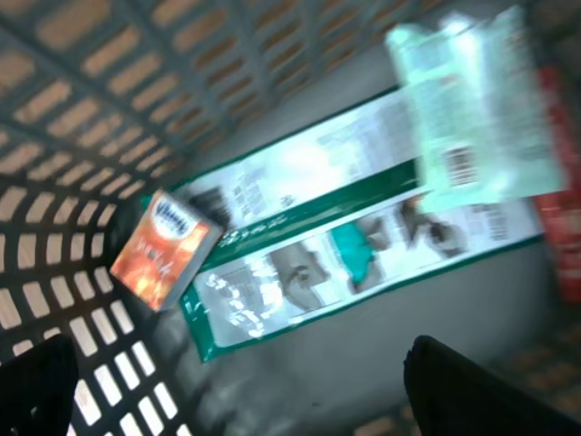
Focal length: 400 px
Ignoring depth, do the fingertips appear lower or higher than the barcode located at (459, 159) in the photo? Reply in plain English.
In the photo, the fingertips appear lower than the barcode located at (459, 159).
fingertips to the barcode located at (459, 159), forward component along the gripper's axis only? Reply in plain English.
In the pointing direction, the distance still to close between the jaws and the barcode located at (459, 159) is 165 mm.
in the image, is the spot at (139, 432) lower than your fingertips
Yes.
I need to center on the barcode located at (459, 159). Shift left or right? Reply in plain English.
The lateral correction needed for the barcode located at (459, 159) is to the right.
